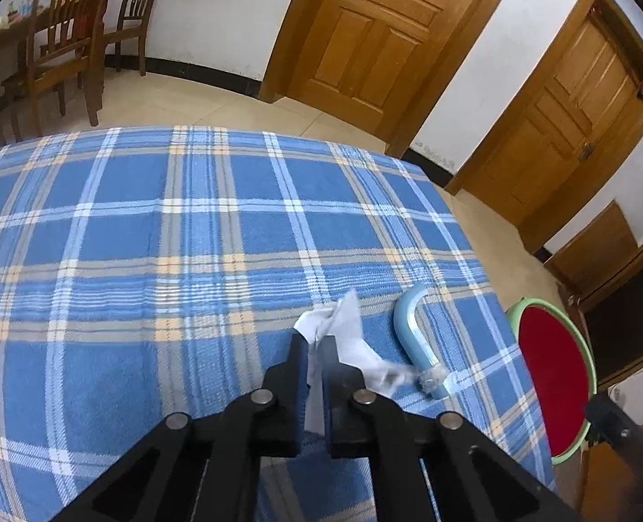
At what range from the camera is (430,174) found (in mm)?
1604

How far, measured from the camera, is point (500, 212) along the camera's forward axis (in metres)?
1.839

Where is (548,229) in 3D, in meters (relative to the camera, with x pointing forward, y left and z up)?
(1.562, -1.708, 0.260)

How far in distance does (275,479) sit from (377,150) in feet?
5.694

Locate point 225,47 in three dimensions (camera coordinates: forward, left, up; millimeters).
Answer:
(1276, 589, 1345)

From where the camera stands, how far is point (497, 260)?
1425 millimetres

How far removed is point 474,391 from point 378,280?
10.6 centimetres

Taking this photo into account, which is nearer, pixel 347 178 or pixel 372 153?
pixel 347 178

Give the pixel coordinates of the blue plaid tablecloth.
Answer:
(149, 253)

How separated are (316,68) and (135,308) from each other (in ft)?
6.090

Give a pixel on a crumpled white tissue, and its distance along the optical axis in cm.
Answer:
(347, 334), 14.4 cm

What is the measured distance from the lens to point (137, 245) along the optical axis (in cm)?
13.5

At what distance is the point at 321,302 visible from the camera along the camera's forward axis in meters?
0.158

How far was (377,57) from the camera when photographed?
1.329m

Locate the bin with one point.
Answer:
[551,370]

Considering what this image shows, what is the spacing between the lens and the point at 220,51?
51.09 inches

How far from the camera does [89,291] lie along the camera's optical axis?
0.108m

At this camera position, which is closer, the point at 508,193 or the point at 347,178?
the point at 347,178

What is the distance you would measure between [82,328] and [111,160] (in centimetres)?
13.9

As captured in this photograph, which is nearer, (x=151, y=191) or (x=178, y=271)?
(x=178, y=271)
